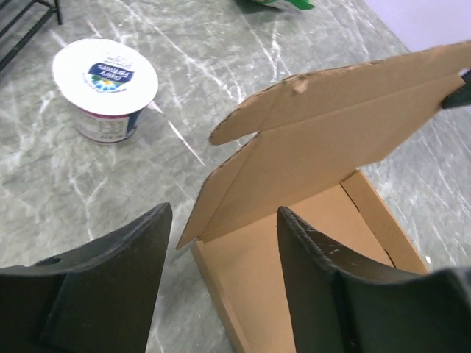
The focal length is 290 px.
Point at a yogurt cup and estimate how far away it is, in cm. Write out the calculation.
Location: (101, 75)
Edge pixels: (71, 103), (152, 67)
Span in pixels = sqrt((152 - 71)^2 + (103 - 67)^2) = 89 px
True span: about 7.0 cm
Depth = focal length * true span / span in pixels = 290 * 7.0 / 89 = 22.8 cm
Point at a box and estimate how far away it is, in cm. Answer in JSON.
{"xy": [327, 123], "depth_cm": 16.4}
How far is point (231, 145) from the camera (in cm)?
31.7
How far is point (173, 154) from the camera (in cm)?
28.4
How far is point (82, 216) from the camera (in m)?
0.228
